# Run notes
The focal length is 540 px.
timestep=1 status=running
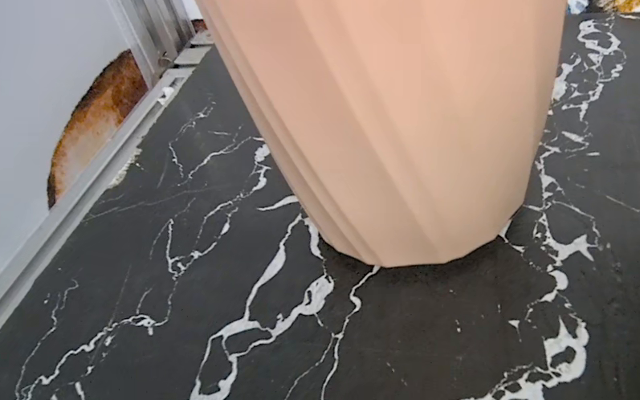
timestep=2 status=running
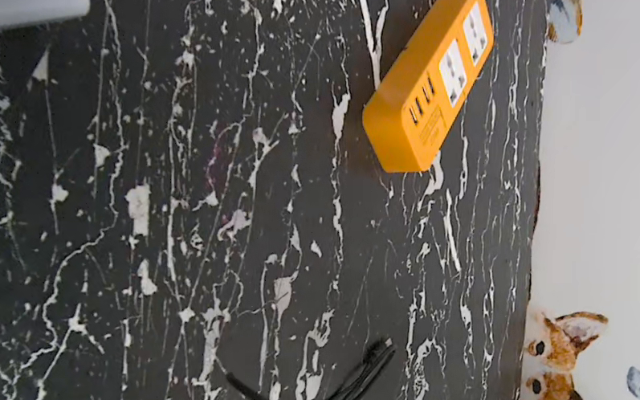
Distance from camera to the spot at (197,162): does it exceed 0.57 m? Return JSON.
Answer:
{"answer": false}
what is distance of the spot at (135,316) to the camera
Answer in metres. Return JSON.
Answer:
{"answer_m": 0.245}
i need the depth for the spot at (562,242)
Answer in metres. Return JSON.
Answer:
{"answer_m": 0.659}
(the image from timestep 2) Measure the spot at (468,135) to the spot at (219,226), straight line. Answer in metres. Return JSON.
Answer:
{"answer_m": 0.284}
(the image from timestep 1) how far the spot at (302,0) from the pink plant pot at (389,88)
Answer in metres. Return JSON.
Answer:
{"answer_m": 0.031}
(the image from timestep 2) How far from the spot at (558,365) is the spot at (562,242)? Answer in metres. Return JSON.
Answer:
{"answer_m": 0.152}
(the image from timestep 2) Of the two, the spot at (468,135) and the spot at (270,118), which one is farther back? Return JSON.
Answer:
{"answer": "spot at (468,135)"}
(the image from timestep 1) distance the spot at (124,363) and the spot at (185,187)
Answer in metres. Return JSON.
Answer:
{"answer_m": 0.106}
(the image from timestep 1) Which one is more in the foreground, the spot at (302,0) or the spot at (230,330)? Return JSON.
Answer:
{"answer": "spot at (302,0)"}
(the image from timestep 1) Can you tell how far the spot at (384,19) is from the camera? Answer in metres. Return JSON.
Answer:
{"answer_m": 0.147}
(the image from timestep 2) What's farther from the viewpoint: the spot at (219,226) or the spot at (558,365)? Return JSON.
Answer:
{"answer": "spot at (558,365)"}
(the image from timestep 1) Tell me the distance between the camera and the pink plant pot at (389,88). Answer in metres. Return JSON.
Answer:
{"answer_m": 0.160}
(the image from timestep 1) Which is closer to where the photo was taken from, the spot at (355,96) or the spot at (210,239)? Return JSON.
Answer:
{"answer": "spot at (355,96)"}
